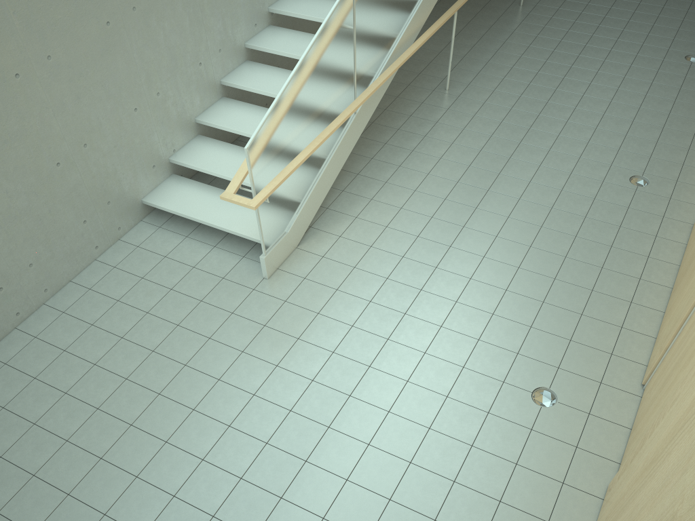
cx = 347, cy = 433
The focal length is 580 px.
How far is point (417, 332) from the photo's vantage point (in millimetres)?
4655

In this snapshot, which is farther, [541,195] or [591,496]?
[541,195]

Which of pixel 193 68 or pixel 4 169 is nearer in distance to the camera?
pixel 4 169

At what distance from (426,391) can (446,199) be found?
2.43 metres

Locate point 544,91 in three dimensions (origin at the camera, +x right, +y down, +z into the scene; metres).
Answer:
(2.32, -4.02, 6.79)

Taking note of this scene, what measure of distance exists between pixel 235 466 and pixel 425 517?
4.41ft

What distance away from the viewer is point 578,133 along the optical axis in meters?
6.26

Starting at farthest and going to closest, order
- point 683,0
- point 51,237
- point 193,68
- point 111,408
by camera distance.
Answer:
point 683,0, point 193,68, point 51,237, point 111,408

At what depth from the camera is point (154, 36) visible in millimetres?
4914

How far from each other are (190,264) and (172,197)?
2.67 feet

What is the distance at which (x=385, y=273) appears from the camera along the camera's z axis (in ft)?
16.6

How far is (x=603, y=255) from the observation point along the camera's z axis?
5132mm

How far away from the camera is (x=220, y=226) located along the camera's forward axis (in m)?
5.23

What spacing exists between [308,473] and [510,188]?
3759 millimetres

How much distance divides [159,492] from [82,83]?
3288 mm

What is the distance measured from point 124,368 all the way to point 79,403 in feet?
1.41

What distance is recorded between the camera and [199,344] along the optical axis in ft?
15.2

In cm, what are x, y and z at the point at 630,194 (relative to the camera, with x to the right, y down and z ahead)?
(276, -233, 563)

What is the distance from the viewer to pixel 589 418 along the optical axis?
13.6 feet

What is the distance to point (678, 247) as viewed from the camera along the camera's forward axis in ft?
16.9

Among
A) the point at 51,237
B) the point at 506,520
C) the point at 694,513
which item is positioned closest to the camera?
the point at 694,513

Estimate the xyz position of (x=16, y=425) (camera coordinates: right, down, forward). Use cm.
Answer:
(-243, -5, 423)

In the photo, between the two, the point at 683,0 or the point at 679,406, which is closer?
the point at 679,406
